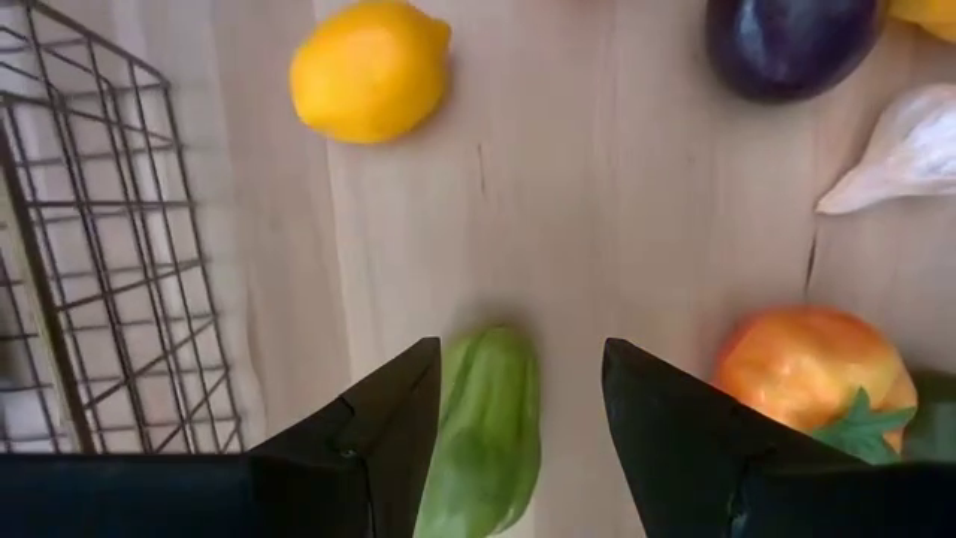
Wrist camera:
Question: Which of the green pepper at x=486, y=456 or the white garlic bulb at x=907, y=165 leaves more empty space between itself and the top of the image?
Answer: The green pepper.

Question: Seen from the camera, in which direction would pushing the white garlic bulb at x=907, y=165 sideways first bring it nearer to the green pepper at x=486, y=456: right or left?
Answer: Left.

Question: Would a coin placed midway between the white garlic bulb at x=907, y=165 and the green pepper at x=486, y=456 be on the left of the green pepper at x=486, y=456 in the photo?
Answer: No.

